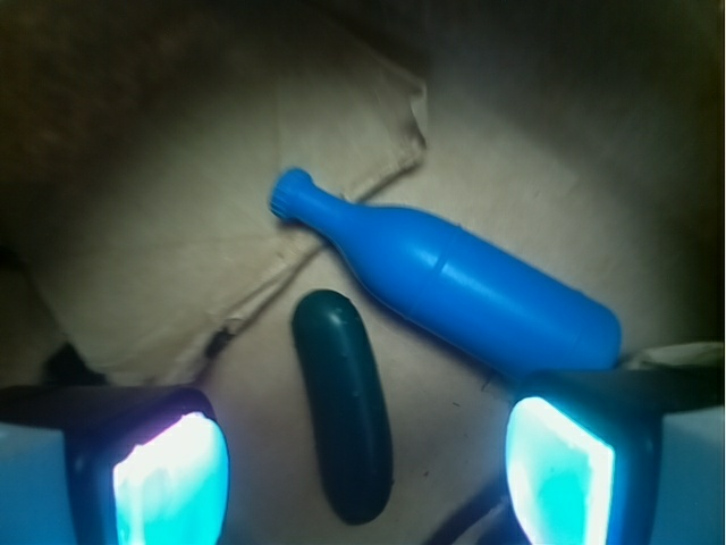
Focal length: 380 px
What's the spatial distance between the point at (x=23, y=270) and the point at (x=413, y=32)? Use centimeters.
Answer:
17.3 centimeters.
What's the spatial distance between the point at (x=320, y=499) and the point at (x=326, y=137)? Use centimeters.
Answer:
12.6 centimeters.
What's the spatial distance between the point at (x=159, y=350) and the point at (x=421, y=428)? Use centimeters.
Answer:
9.2 centimeters.
In this picture, how far from the camera is the point at (x=413, y=32)? Use centimeters.
Answer:
13.3 centimeters.
camera to the point at (x=159, y=350) distance pls
Use centimeters.
Answer:
12.2 centimeters.
